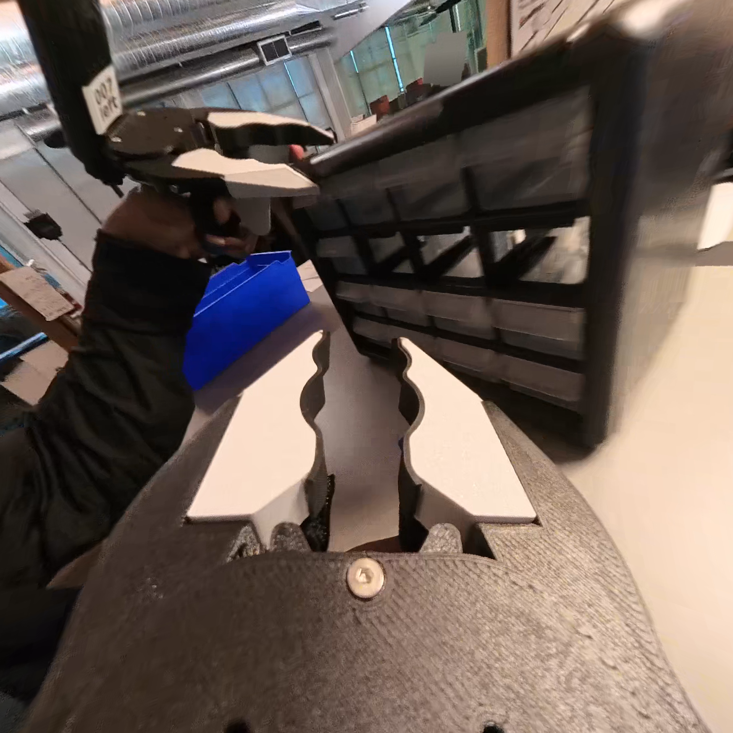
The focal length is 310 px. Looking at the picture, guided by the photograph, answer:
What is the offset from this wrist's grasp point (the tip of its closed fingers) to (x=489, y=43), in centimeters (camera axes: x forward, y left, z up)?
(26.8, -17.0, 42.8)

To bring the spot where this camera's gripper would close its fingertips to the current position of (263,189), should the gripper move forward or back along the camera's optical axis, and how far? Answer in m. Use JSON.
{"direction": "forward", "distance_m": 0.067}

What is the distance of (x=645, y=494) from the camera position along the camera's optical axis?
179 millimetres

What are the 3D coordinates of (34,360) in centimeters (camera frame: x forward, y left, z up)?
(271.6, 293.2, 5.6)

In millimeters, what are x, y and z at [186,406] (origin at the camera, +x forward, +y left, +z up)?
(354, 207, -46)

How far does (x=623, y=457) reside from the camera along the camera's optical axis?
19.8cm

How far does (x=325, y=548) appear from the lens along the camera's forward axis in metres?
0.228

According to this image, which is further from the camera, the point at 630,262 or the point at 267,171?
the point at 267,171

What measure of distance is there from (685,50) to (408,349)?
132mm

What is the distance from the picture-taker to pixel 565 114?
10.7 centimetres

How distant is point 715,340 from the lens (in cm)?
23.3

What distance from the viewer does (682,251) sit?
183 millimetres

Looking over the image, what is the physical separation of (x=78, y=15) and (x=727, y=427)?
45.5cm

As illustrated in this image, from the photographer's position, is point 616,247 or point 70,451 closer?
point 616,247

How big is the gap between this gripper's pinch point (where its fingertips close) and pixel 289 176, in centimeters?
14.7

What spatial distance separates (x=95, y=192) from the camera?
15.650 ft

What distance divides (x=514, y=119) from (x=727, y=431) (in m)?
0.221

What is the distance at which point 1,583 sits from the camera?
0.265 m

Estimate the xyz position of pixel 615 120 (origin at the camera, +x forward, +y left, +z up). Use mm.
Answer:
(99, -80, 79)

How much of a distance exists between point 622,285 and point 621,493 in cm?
12.9

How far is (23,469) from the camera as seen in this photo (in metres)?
0.284

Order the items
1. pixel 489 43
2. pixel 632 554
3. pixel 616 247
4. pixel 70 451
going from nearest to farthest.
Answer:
pixel 616 247, pixel 632 554, pixel 70 451, pixel 489 43

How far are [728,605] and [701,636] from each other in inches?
0.78

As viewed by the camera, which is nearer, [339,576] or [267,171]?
[339,576]

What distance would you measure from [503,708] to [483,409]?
2.52 inches

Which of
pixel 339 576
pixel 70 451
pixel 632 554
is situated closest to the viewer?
pixel 339 576

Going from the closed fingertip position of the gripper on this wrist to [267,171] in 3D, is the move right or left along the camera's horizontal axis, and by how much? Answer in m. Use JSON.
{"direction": "left", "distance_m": 0.068}
